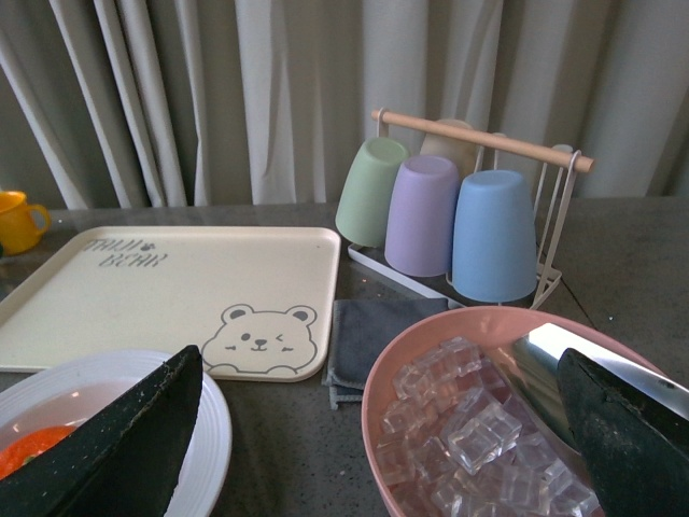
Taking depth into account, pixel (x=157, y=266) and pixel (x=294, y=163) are 0.250 m apart.
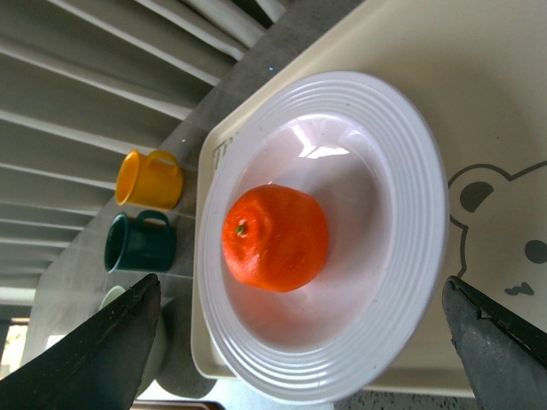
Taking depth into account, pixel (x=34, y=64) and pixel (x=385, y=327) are 0.463 m apart.
